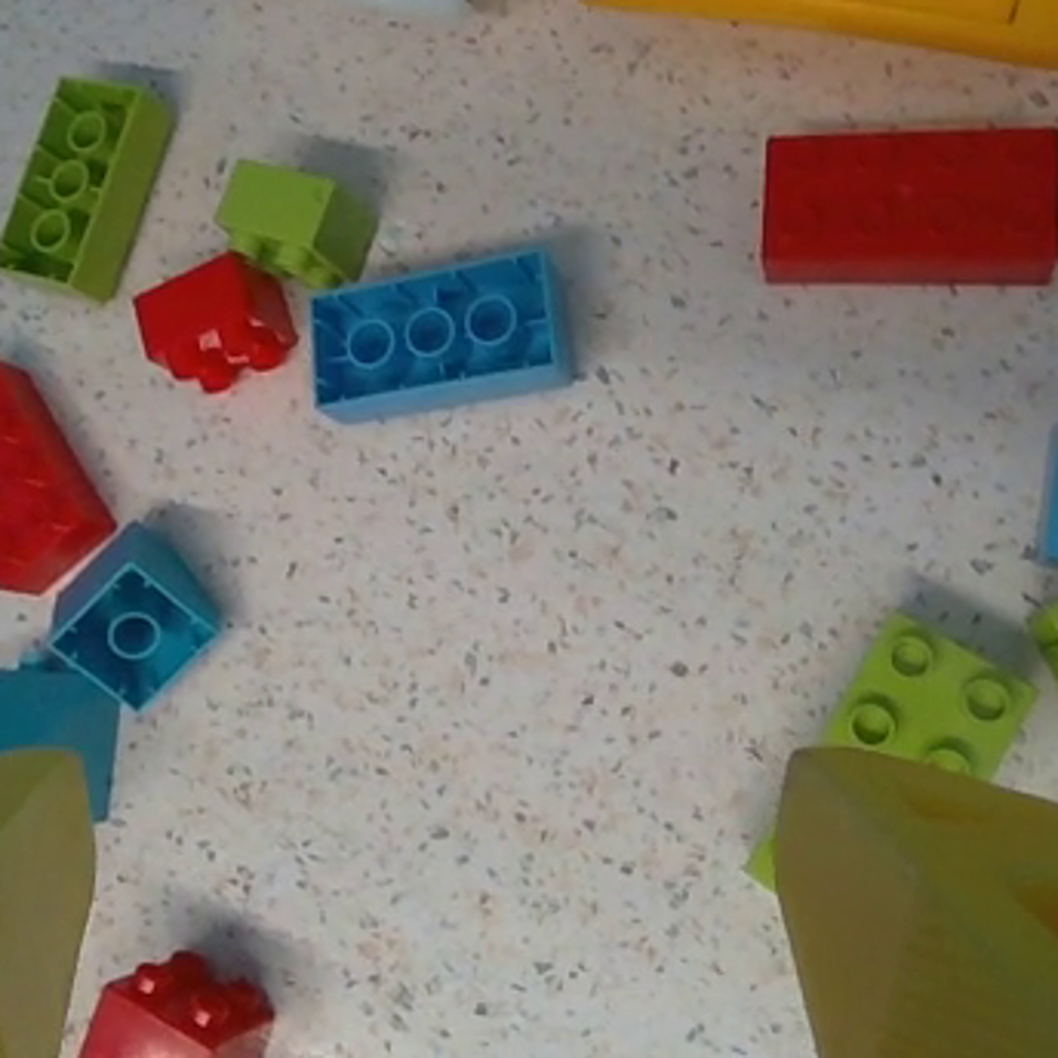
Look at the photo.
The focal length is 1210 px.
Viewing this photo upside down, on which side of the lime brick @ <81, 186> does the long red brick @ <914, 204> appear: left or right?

Left

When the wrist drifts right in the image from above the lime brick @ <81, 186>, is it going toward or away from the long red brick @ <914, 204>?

Toward

